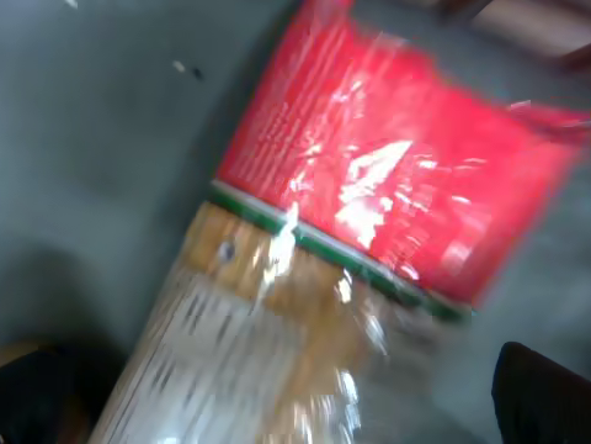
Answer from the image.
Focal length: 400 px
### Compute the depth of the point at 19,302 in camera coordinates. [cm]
13.4

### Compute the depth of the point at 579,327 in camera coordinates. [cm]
13.1

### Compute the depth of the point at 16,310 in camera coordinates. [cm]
13.5

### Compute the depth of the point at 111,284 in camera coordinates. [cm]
13.3

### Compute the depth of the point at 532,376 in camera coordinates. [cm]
7.9

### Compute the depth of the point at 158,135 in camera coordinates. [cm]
12.3

